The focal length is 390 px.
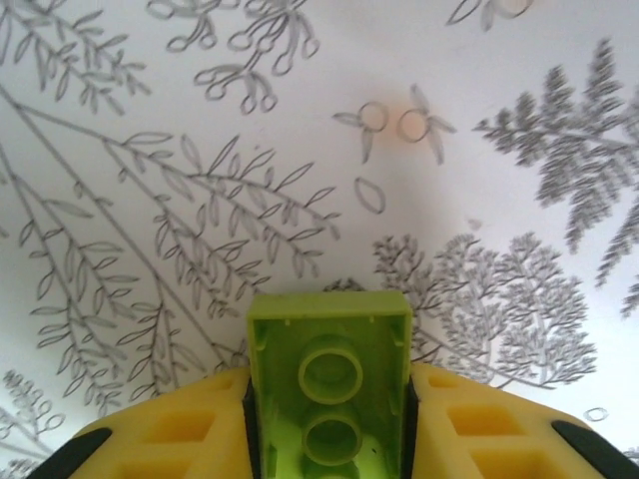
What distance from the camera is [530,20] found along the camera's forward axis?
0.082 meters

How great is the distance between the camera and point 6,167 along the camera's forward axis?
0.077m

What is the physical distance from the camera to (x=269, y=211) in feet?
0.278

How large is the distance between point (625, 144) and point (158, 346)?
11.9 centimetres

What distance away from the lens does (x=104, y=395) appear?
90 mm

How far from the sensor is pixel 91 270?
0.083 m

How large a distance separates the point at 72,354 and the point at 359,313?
66 millimetres

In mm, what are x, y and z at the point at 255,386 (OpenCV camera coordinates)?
(-14, 29, 78)

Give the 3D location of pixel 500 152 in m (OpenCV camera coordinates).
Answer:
(0.040, -0.020, 0.088)

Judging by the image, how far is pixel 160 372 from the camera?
9.1 centimetres

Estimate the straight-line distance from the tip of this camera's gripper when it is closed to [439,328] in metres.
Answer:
0.030

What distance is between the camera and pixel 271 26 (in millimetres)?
76

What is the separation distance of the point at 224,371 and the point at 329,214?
42 mm

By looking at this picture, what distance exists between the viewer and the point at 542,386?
104mm

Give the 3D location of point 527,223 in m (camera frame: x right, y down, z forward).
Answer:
(0.049, -0.004, 0.092)

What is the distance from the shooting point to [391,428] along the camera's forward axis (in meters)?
0.086

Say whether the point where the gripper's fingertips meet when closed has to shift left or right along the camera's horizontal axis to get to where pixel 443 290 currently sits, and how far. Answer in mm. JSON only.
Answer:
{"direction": "right", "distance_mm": 27}

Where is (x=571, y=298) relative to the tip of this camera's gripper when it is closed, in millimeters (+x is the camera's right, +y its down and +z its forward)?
(62, -19, 5)

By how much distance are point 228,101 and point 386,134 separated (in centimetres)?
3.4

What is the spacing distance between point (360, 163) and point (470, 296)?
4.3 centimetres
